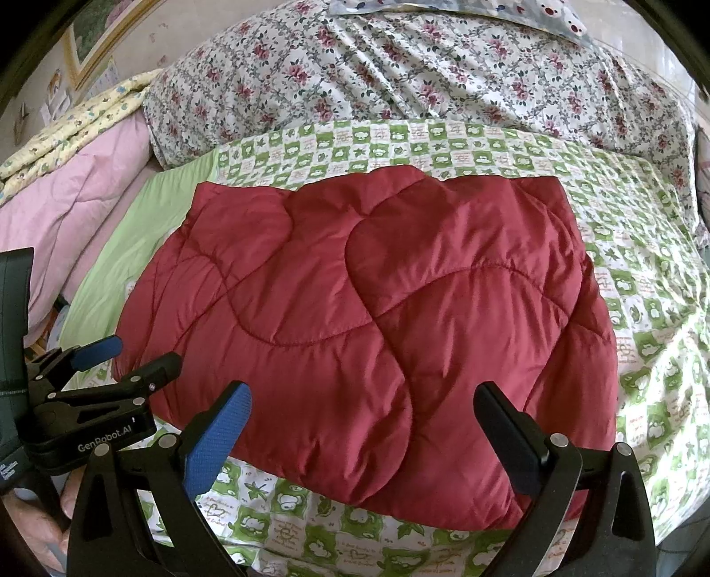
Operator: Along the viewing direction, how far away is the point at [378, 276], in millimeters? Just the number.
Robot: 176
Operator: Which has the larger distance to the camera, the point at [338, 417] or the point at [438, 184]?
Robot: point at [438, 184]
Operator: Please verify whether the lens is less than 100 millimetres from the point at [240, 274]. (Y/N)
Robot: N.
